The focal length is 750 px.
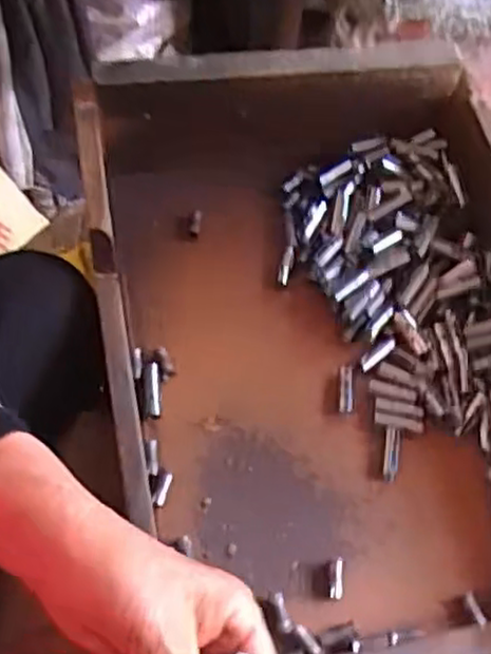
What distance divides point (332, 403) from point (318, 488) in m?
0.07

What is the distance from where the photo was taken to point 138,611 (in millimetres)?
322

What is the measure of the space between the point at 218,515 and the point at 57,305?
195 millimetres

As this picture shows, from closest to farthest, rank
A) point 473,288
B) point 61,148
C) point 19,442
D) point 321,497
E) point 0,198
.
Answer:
point 19,442, point 321,497, point 473,288, point 0,198, point 61,148

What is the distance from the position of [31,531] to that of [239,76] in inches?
15.81

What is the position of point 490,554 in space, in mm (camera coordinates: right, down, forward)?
(169, 157, 509)

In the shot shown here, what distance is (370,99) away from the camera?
24.93 inches

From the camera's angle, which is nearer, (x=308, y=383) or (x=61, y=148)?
(x=308, y=383)

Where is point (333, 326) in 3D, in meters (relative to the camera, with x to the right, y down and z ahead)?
(0.069, 0.000, 0.589)

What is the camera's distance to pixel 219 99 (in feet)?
2.01

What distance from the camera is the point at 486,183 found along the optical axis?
66.7 cm

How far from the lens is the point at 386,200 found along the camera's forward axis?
0.63 metres

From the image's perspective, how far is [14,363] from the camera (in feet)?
1.85

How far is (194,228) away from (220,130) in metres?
0.08

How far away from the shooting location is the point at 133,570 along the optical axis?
0.33 meters

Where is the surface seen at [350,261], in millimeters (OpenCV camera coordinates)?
(84, -52, 604)

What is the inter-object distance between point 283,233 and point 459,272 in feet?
0.49

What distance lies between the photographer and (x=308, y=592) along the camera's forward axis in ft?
1.63

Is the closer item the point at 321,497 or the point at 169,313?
the point at 321,497

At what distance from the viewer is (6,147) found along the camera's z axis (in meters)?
1.08

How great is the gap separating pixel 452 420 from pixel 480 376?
5.0 centimetres

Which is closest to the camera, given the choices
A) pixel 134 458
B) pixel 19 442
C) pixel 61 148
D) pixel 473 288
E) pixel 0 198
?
pixel 19 442

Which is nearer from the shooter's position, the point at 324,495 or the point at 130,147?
the point at 324,495
